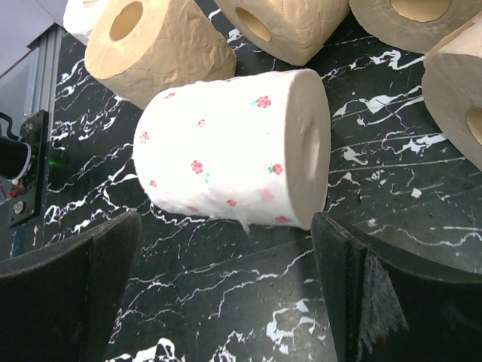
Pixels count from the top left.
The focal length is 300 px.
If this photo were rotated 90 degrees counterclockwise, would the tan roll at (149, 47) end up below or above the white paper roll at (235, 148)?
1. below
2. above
1. below
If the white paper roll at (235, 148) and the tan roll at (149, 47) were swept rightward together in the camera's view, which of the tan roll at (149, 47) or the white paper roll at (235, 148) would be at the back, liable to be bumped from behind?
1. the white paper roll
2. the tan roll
2. the tan roll
